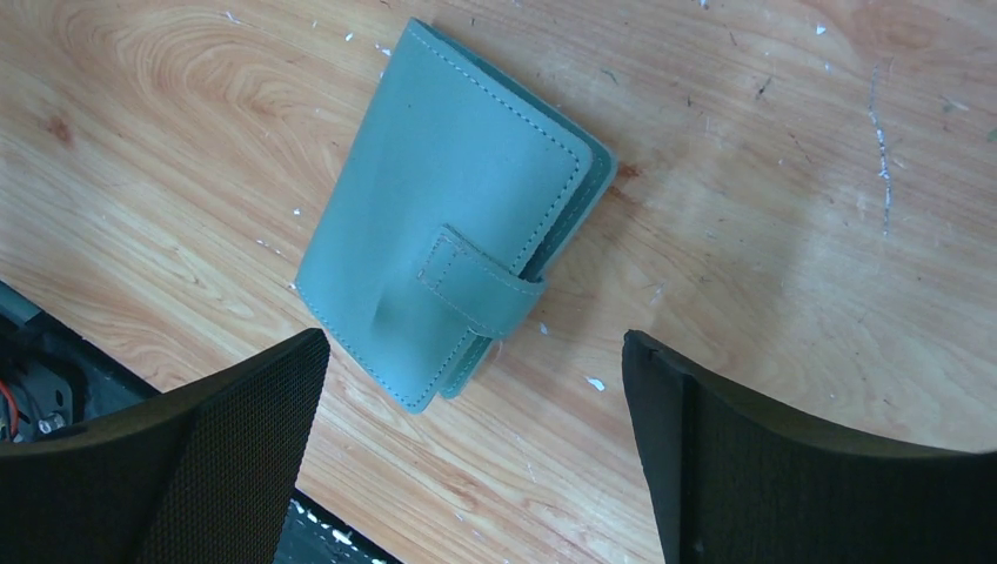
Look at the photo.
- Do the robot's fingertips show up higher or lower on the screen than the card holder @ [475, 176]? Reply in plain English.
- In the photo, the robot's fingertips appear lower than the card holder @ [475, 176].
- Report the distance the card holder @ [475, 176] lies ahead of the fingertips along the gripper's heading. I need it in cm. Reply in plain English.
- Roughly 3.1 cm.
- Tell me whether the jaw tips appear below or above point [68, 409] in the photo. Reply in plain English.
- In the photo, the jaw tips are above point [68, 409].
